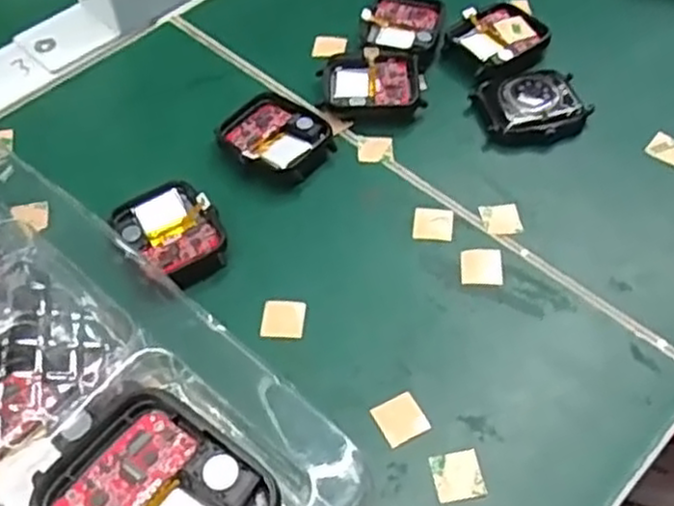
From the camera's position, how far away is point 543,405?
9.94 inches

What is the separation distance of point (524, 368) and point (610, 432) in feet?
0.113

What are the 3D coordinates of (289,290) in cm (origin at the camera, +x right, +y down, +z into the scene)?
(-1.8, 1.4, 28.3)

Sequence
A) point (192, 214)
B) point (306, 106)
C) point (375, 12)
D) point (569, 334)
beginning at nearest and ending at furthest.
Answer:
1. point (569, 334)
2. point (192, 214)
3. point (306, 106)
4. point (375, 12)

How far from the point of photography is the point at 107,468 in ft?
0.505

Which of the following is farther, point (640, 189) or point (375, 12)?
point (375, 12)

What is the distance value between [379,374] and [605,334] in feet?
0.270

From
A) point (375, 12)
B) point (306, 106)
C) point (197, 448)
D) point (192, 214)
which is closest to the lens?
point (197, 448)

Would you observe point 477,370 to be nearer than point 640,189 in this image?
Yes

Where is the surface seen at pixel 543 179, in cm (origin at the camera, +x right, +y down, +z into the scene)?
(8.7, -3.1, 31.5)

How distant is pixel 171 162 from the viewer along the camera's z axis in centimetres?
32.1

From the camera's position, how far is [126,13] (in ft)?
1.207

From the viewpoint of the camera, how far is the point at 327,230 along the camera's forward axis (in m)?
0.299

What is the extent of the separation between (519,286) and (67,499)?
18.4 cm

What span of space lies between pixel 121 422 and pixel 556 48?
288 mm

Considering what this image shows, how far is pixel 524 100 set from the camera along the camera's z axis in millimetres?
326

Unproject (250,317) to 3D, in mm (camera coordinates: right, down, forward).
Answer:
(-32, 24, 276)

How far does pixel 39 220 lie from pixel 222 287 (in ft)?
0.279

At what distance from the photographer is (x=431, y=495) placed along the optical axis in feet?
0.770

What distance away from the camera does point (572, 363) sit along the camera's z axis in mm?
262

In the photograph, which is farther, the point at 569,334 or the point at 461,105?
the point at 461,105

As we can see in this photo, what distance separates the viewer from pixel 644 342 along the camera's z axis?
26.5 centimetres

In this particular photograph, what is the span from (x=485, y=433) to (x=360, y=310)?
0.063 m
